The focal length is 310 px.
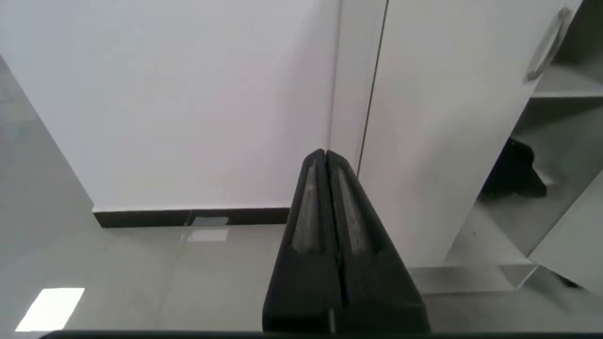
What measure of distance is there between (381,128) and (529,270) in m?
0.591

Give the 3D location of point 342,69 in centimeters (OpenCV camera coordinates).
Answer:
(8.2, -20.2, 59.1)

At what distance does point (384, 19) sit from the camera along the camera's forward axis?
0.384m

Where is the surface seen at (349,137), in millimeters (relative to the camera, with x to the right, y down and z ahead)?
(87, -64, 542)

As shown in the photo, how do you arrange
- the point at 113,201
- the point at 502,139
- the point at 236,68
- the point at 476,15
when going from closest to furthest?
the point at 476,15, the point at 502,139, the point at 236,68, the point at 113,201

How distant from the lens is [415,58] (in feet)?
1.371

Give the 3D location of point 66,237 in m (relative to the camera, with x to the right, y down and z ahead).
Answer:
(-0.688, 0.188, 0.894)

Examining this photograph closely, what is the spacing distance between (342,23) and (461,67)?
0.840ft

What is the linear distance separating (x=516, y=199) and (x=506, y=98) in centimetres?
43.7

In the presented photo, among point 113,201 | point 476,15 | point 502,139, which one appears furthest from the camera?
point 113,201

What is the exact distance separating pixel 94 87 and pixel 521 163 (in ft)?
3.086

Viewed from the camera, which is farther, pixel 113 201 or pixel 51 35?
pixel 113 201

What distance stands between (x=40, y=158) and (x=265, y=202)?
0.873 metres

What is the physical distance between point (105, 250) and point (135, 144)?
1.136ft

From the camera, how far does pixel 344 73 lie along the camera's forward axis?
580 millimetres

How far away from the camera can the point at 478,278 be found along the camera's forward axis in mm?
814

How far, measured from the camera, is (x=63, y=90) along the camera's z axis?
660 mm

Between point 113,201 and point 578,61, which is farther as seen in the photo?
point 113,201

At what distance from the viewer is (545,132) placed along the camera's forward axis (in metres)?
0.705

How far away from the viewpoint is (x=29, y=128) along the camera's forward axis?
120.5cm

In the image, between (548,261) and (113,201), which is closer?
(548,261)

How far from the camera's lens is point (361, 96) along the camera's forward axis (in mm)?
458

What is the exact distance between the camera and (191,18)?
0.590m
